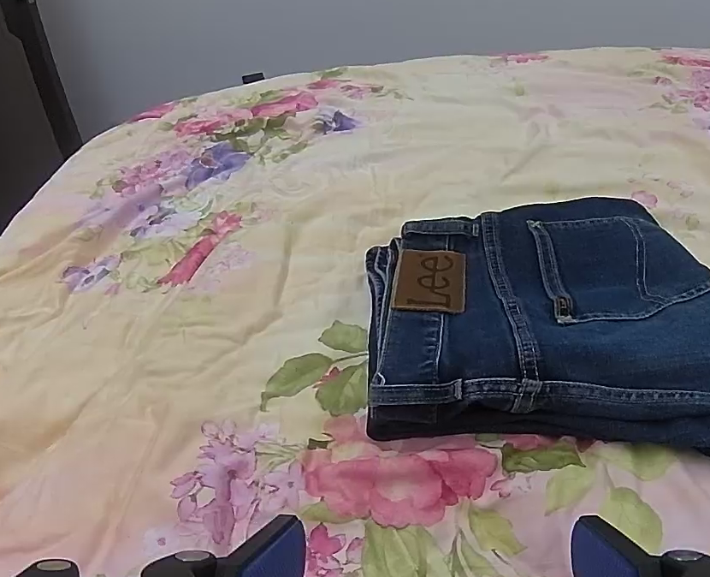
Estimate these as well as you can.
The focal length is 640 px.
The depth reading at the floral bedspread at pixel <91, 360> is 20.6 inches.
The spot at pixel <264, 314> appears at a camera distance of 20.8 inches.
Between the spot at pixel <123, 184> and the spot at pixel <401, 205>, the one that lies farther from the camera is the spot at pixel <123, 184>.
